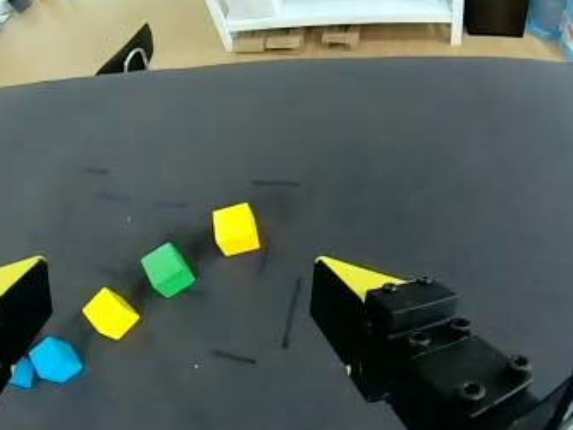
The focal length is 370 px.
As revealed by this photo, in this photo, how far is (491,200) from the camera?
28.8 centimetres

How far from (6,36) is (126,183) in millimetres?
4304

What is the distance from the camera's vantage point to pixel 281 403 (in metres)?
0.243

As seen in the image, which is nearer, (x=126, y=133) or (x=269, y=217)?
(x=269, y=217)

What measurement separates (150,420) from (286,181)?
242mm

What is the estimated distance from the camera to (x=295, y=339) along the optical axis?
0.267 meters

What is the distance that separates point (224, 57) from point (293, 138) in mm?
1526

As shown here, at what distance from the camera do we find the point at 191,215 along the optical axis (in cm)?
33.8

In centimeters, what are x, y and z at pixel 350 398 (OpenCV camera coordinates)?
(5.3, 13.3, 23.7)

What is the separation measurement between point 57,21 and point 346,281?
3.763 metres

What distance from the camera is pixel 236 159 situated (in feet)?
1.188

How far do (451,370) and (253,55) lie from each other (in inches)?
68.80

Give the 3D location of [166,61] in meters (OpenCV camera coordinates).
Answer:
(-0.640, -0.834, 1.768)

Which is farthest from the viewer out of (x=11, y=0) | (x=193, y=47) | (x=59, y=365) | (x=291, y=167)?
(x=11, y=0)

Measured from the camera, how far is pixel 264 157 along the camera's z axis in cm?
35.7

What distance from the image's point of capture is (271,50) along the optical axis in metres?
1.607

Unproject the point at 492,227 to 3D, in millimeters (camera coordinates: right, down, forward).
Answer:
(178, 21, 277)

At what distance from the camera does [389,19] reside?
137.2cm

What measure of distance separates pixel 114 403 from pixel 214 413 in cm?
8.6

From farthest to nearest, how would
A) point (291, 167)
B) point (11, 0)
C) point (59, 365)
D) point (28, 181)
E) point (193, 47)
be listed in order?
point (11, 0) → point (193, 47) → point (28, 181) → point (291, 167) → point (59, 365)

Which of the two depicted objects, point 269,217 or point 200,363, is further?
point 269,217

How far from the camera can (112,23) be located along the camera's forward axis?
7.274 feet
